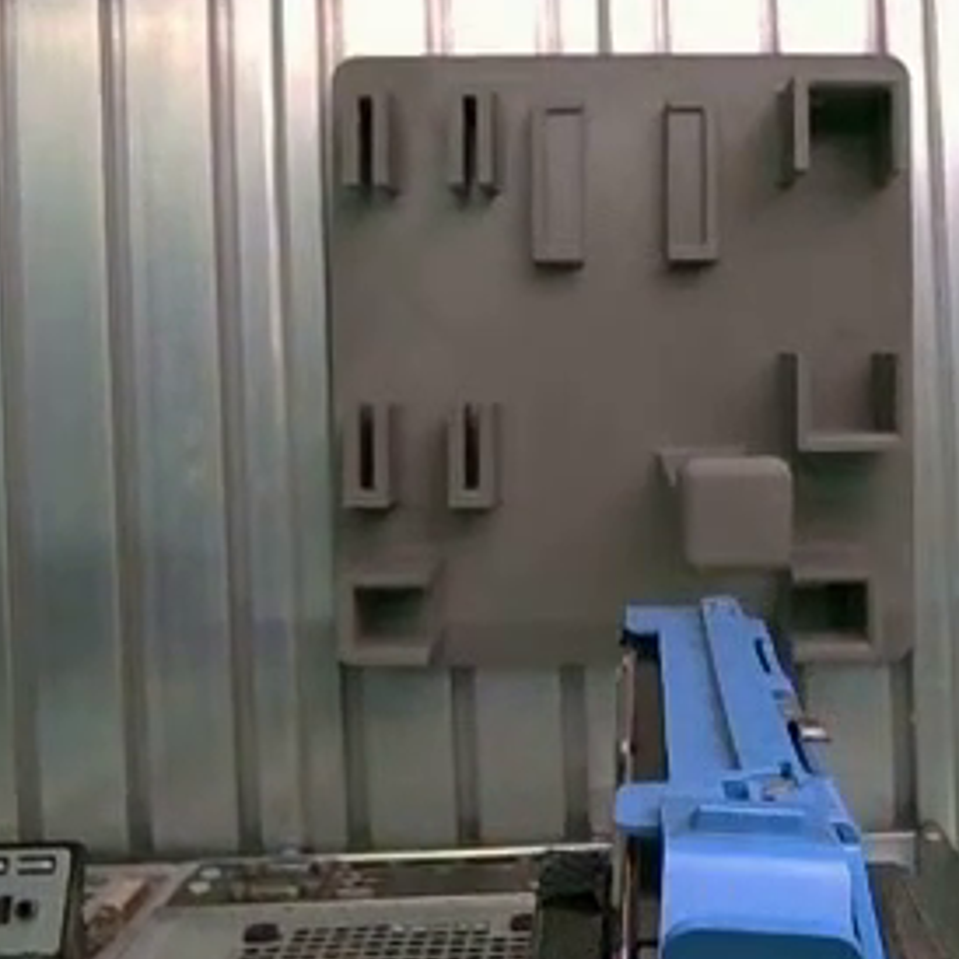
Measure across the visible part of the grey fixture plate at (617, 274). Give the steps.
True span ≈ 20.2 cm
Edge pixels: (335, 365), (913, 359)
Apparent span = √((913 - 335)² + (365 - 359)²) = 578 px
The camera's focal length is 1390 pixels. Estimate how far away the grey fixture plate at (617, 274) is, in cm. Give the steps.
Distance from the camera = focal length · true span / apparent span = 1390 · 20.2 / 578 = 48.6 cm
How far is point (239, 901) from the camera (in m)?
0.45
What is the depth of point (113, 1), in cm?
50.1
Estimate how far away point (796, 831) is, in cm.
12.7
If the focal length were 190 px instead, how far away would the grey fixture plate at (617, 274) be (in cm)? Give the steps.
Distance from the camera = focal length · true span / apparent span = 190 · 20.2 / 578 = 6.6 cm
